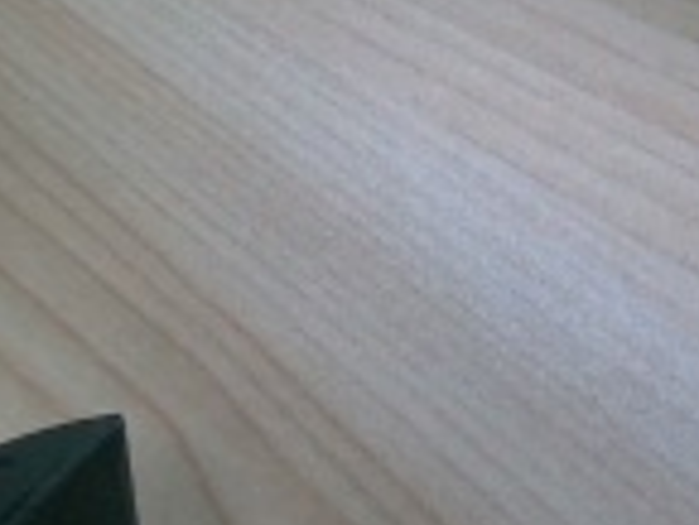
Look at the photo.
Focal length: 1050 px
Input: I need to know which is nearer the camera, the spot at column 561, row 402 or the spot at column 643, row 16.
Output: spot at column 561, row 402
Input: Does the spot at column 383, row 223 fall at a range of less than 0.23 meters from the camera? Write 1 for yes and 0 for no.
Output: 1
Input: From this vantage point, how far off is the spot at column 118, row 358, in m? Round it.
Output: 0.11
Input: Report the point-to-point distance between the spot at column 696, row 65 and the spot at column 561, row 402. Use m. Round it.
Output: 0.04
Input: Where along the depth axis is the spot at column 373, row 272, counting from the camera, in m? Round it.
Output: 0.11
Input: How far off is the spot at column 257, row 450 from whoever took this picture, in m? Round it.
Output: 0.10
Input: So how far away from us is the spot at column 696, row 65 in this picture, in m? Round it.
Output: 0.11
Input: Distance, the spot at column 118, row 358 to the spot at column 643, row 16, in m? Round it.
Output: 0.07
